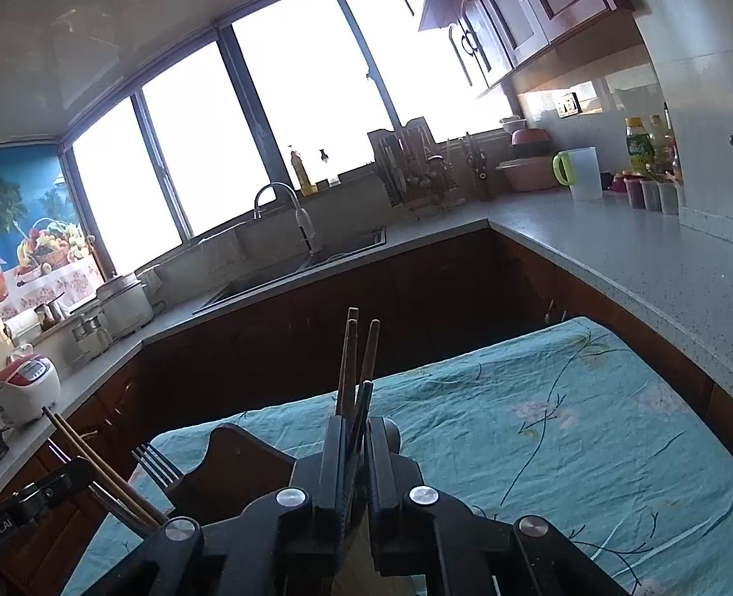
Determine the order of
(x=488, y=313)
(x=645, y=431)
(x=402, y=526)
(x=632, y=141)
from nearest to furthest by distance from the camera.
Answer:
1. (x=402, y=526)
2. (x=645, y=431)
3. (x=632, y=141)
4. (x=488, y=313)

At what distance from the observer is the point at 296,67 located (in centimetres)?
162.0

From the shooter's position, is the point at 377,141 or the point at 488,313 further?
the point at 377,141

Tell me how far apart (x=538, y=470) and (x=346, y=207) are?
58.51 inches

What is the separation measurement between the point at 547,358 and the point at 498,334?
32.64 inches

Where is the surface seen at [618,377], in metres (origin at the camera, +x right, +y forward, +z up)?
(0.296, 0.338, -0.084)

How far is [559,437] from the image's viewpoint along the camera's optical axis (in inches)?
11.91

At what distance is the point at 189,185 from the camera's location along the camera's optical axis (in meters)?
1.839

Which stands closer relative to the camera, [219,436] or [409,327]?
[219,436]

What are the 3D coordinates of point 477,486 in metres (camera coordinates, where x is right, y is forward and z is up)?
(0.105, 0.290, -0.171)

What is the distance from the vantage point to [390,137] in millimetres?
1383

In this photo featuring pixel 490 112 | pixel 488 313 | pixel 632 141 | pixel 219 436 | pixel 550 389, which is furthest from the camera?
pixel 490 112

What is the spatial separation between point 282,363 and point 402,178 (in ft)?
2.878

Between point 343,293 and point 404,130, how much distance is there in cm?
76.7

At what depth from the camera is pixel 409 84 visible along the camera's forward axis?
1625 millimetres

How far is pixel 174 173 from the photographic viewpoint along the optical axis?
5.957 feet

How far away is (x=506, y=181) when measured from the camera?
142.7cm

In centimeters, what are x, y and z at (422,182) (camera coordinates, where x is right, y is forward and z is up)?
(23.2, 142.3, 47.5)

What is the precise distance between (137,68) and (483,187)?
2.090 meters

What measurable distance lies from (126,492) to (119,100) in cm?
243.6

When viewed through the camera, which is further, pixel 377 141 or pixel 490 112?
pixel 490 112

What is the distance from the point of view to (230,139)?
1.752 m

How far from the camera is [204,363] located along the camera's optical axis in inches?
52.06
